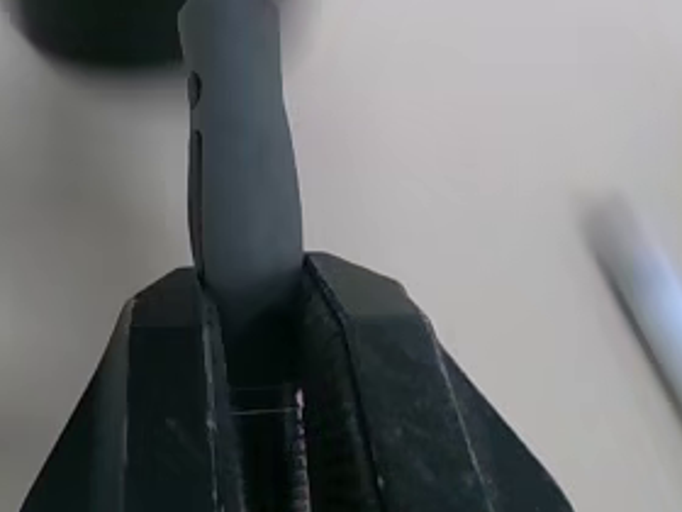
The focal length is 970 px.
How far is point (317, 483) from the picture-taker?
78mm

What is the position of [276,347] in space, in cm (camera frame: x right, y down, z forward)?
(-0.6, 0.9, 9.3)

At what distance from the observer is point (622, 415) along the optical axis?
0.567 feet

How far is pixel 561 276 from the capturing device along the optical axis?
185mm

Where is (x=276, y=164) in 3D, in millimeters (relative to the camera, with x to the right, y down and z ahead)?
(-7, -9, 99)

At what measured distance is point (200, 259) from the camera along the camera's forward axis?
97mm

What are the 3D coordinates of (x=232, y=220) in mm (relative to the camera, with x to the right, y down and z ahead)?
(-11, -4, 95)

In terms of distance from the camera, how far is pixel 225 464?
0.222 feet

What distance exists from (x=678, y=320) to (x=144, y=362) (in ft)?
0.436

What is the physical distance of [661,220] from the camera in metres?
0.197

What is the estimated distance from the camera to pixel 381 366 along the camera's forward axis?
2.95 inches

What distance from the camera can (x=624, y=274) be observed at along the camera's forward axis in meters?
0.188

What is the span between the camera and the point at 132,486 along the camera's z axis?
64 mm
